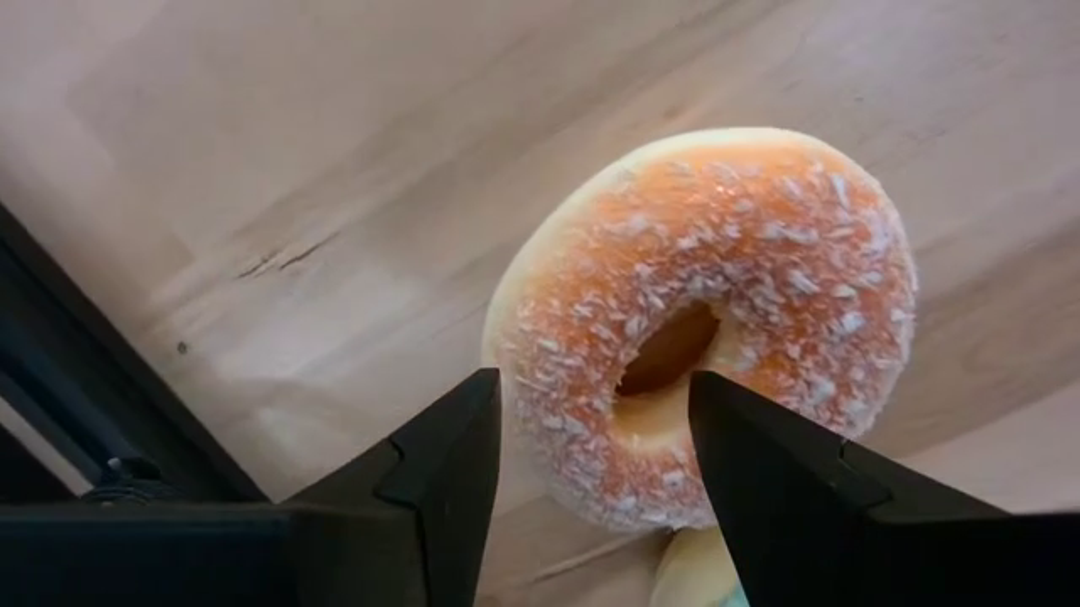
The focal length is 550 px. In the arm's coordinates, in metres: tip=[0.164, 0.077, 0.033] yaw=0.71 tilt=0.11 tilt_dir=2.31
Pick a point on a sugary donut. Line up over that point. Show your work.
Sugary donut: at (718, 262)
Where the gripper would land: (591, 385)
Offset right in the picture ≈ 0.026 m
Offset up in the picture ≈ 0.028 m
Picture right, in the arm's axes = (cos(yaw), sin(yaw)) = (cos(0.71), sin(0.71)) = (0.758, 0.652)
Picture up, in the arm's axes = (-sin(yaw), cos(yaw)) = (-0.652, 0.758)
Move = offset right · picture right + offset up · picture up = 0.026 · (0.758, 0.652) + 0.028 · (-0.652, 0.758) = (0.001, 0.038) m
Goal = tip + move = (0.164, 0.077) + (0.001, 0.038) = (0.165, 0.115) m
Distance to move = √(0.001² + 0.038²) = 0.038 m
Already lined up (within 0.02 m)? 0.038 ≥ 0.02, so no
